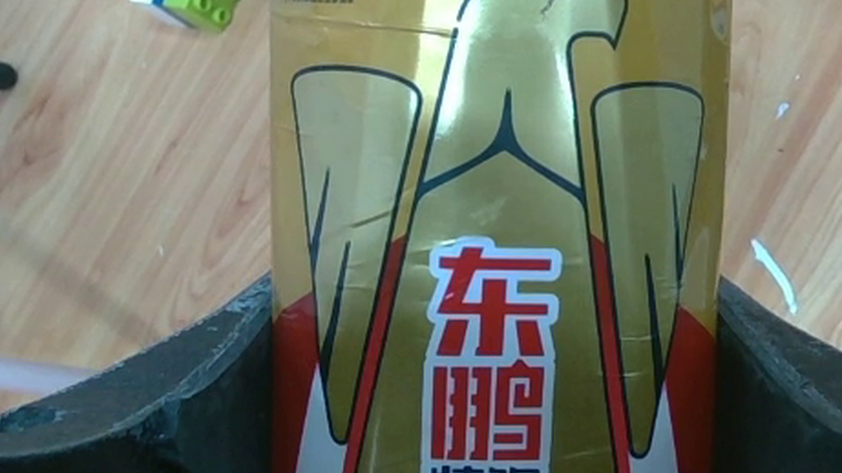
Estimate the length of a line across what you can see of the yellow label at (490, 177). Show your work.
Physical size ≈ 5.8 cm
Endpoints: (274, 171), (722, 184)
Size in the image = √((722 - 274)² + (184 - 171)²) = 448 px
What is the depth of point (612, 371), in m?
0.092
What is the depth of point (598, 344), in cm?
9.1
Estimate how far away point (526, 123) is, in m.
0.089
